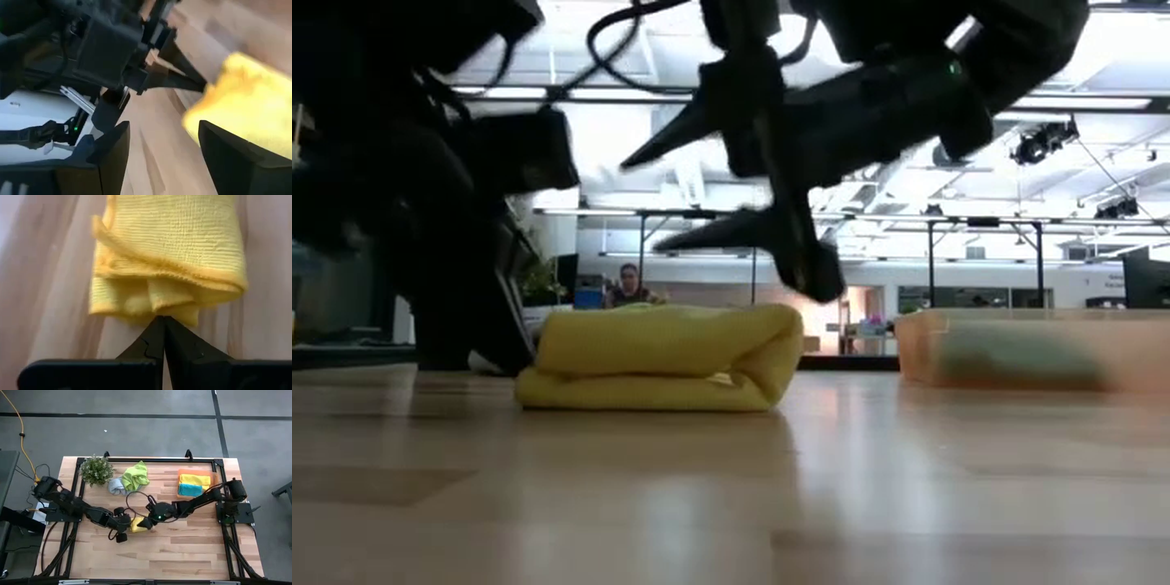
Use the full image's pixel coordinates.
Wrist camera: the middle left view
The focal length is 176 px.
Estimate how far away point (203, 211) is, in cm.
9.4
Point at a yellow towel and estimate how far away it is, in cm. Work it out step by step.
Position in the image: (163, 309)
Endpoints: (94, 260), (245, 260)
Apparent span = 245 - 94 = 151 px
Real span ≈ 8.1 cm
Depth = focal length * real span / apparent span = 176 * 8.1 / 151 = 9.4 cm
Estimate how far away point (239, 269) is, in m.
0.09
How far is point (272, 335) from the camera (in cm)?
12.7
